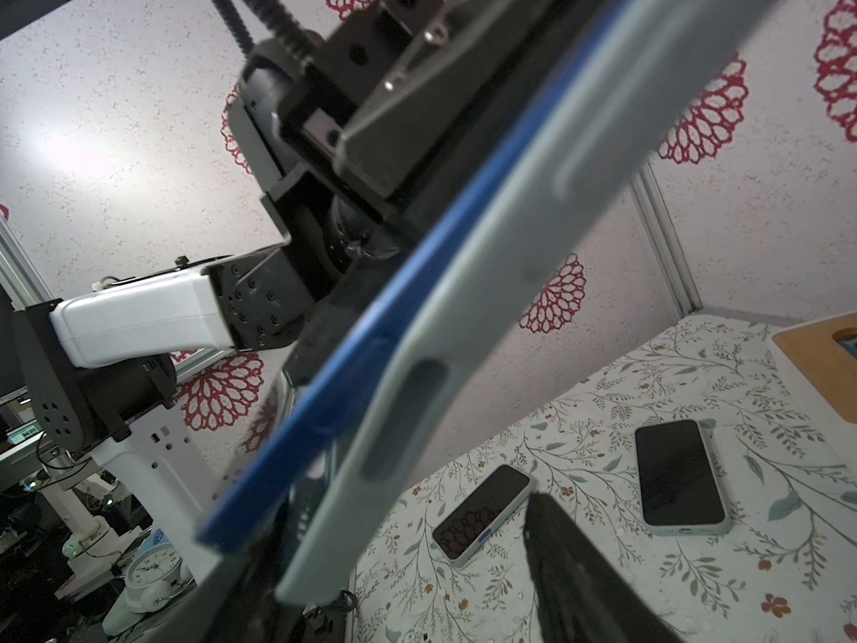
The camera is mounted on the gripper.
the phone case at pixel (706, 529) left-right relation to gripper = right
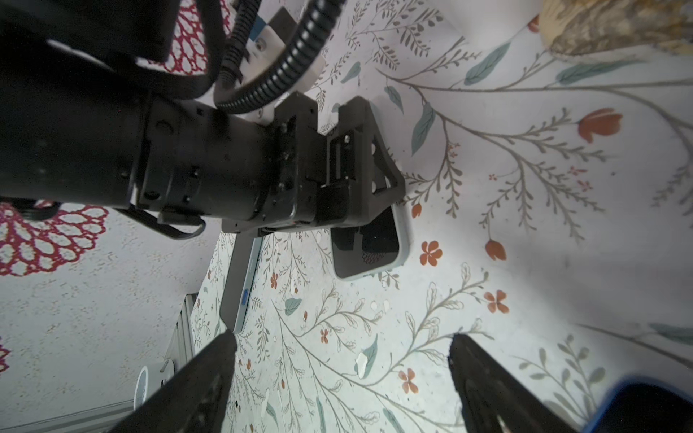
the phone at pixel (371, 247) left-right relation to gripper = right
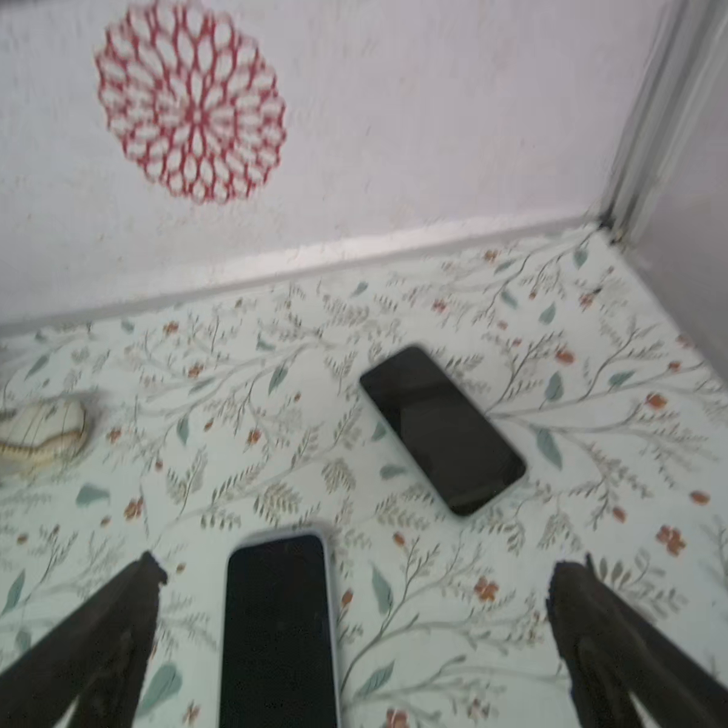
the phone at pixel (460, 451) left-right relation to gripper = right
